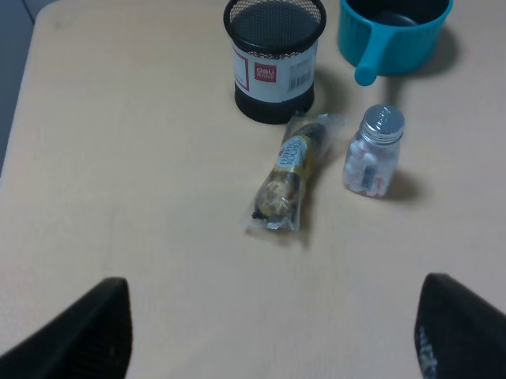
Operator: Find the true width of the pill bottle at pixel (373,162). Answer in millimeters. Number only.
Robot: 39
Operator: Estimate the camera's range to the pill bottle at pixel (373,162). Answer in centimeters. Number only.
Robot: 38.6
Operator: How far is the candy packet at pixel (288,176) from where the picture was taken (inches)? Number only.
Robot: 15.6
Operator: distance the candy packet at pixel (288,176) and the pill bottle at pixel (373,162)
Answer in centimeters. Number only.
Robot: 6.9
